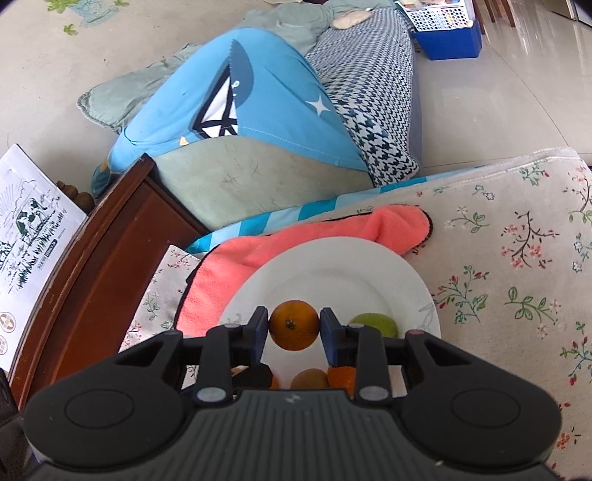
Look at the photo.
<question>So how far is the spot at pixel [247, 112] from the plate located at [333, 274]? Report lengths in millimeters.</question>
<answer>195 millimeters</answer>
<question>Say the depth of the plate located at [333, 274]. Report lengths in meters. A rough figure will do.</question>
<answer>0.23 meters</answer>
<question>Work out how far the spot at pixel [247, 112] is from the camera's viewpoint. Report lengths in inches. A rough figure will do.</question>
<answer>11 inches</answer>
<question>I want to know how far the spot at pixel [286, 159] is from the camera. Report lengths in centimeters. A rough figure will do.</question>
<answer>32 centimeters</answer>
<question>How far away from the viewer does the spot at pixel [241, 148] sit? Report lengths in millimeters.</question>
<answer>322 millimeters</answer>
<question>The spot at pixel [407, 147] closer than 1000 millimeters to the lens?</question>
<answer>yes</answer>
